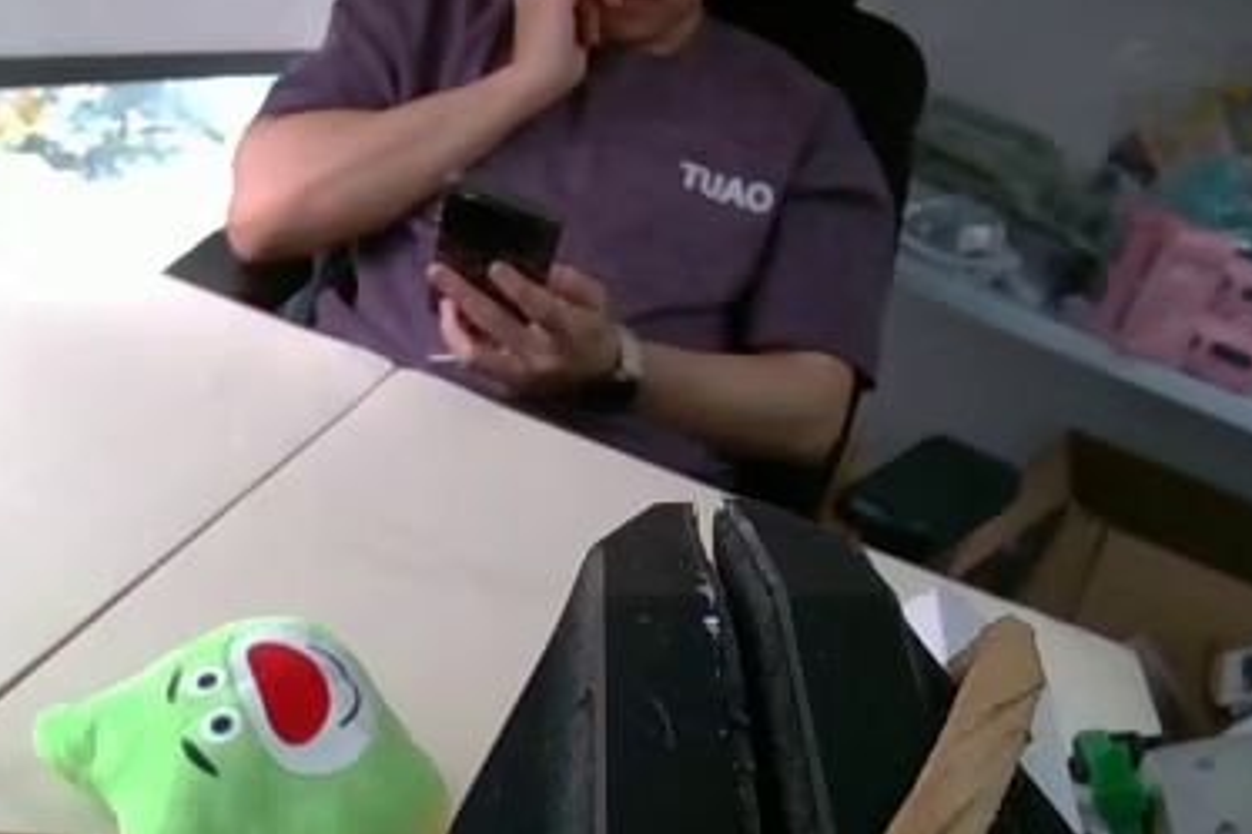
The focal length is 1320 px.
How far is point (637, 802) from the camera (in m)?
0.063
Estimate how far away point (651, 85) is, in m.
1.087
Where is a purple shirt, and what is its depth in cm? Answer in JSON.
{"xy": [711, 179], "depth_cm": 106.8}
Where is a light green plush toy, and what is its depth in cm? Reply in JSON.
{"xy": [256, 745], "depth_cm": 32.4}
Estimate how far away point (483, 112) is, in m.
1.020
